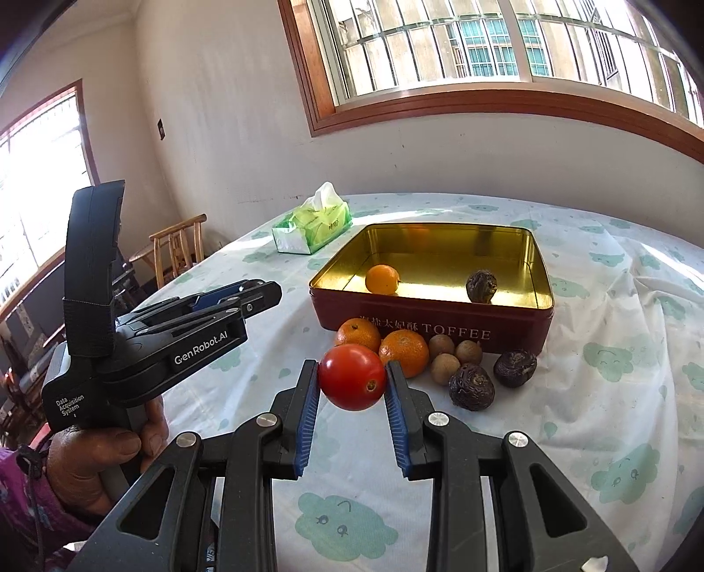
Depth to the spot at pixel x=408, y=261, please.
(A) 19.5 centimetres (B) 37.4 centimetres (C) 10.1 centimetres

(B)

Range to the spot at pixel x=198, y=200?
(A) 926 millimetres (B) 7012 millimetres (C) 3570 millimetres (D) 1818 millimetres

(D)

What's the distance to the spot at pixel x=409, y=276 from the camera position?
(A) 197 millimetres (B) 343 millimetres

(B)

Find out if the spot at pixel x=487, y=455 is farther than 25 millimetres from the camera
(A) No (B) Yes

(B)

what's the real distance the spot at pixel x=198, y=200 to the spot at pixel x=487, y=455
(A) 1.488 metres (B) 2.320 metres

(B)

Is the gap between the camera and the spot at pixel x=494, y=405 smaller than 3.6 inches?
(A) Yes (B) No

(B)

